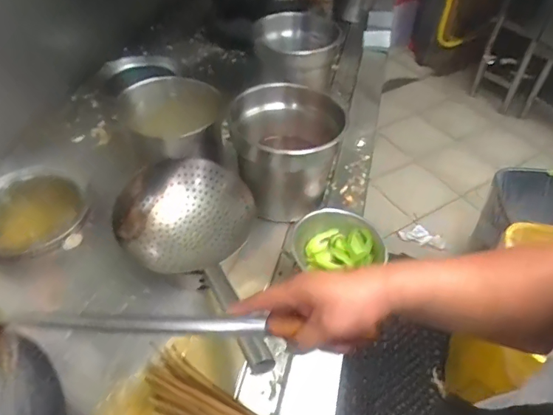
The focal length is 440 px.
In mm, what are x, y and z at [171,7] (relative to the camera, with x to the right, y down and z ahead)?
(-369, -706, 1545)

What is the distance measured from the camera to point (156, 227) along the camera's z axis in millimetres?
883

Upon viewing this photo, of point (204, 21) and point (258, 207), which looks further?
point (204, 21)

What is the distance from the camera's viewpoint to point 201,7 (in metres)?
1.496

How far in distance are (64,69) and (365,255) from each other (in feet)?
4.727

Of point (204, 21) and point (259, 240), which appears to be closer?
point (259, 240)

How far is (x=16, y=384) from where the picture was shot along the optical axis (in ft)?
1.760

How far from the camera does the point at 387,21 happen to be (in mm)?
1675

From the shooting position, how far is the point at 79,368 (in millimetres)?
652

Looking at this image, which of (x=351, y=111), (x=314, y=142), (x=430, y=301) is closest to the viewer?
(x=430, y=301)

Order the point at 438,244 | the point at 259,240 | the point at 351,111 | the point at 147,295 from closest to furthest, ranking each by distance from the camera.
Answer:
the point at 147,295 → the point at 259,240 → the point at 351,111 → the point at 438,244

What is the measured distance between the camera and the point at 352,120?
1270 millimetres

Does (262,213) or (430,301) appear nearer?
(430,301)

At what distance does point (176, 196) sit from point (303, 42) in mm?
645

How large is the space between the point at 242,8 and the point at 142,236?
0.887 metres

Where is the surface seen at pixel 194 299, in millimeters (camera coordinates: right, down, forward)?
(-155, 174, 830)

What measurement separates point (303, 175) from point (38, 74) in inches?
29.85

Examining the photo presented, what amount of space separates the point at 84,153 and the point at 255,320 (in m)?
0.902

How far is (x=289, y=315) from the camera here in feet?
1.434

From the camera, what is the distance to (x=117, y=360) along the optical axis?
697 mm

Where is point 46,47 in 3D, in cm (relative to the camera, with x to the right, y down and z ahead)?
(-84.4, -58.7, 161.2)

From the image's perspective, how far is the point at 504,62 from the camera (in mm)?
2496

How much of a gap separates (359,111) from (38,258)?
0.897 meters
